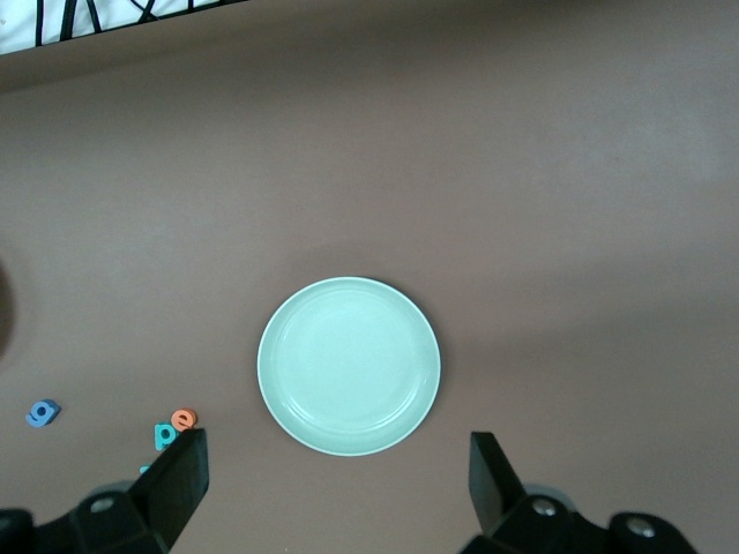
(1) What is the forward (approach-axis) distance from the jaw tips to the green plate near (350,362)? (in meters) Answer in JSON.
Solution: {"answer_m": 0.33}
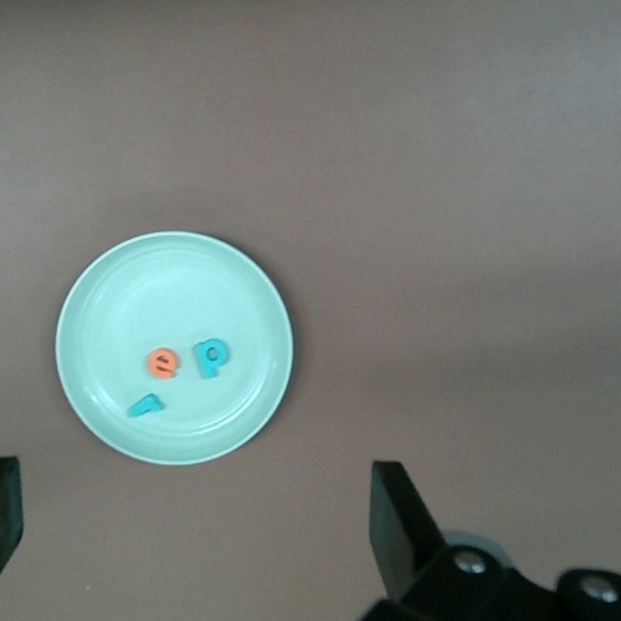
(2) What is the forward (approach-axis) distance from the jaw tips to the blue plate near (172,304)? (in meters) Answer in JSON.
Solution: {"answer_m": 0.36}
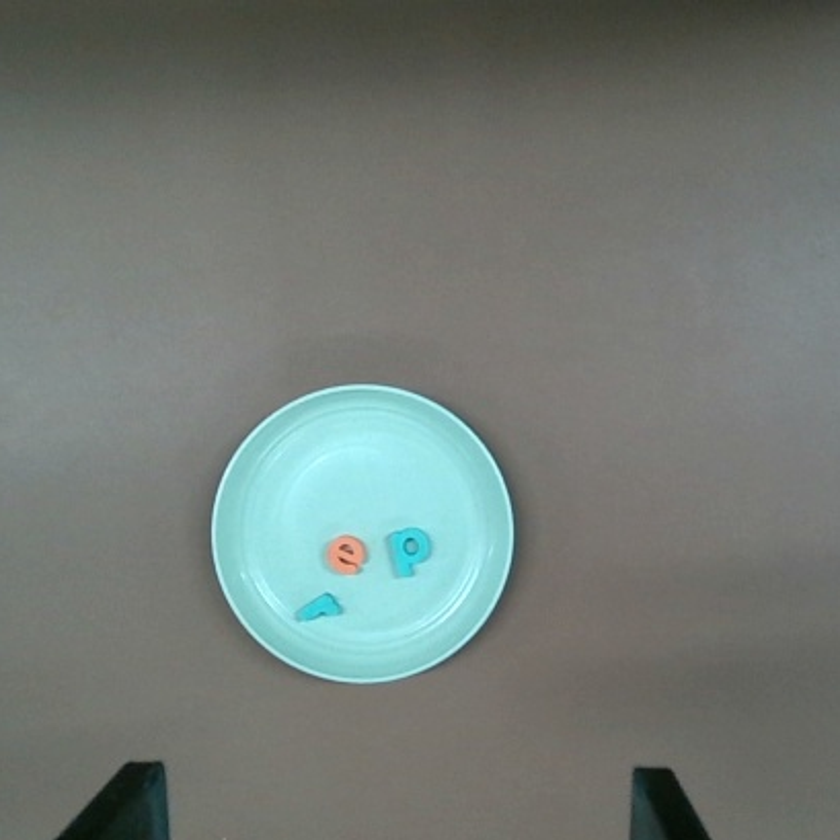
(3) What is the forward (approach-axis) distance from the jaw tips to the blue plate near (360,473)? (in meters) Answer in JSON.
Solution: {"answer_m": 0.39}
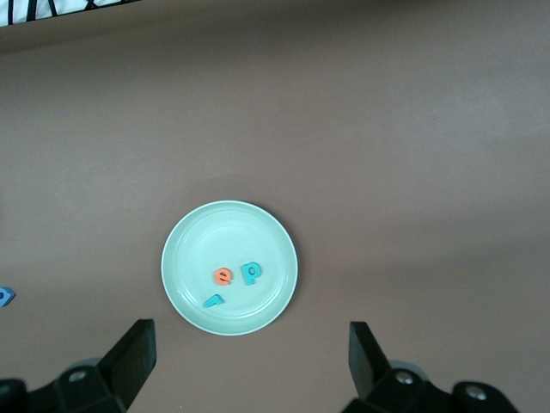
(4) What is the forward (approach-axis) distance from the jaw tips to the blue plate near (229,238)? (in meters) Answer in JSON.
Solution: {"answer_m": 0.34}
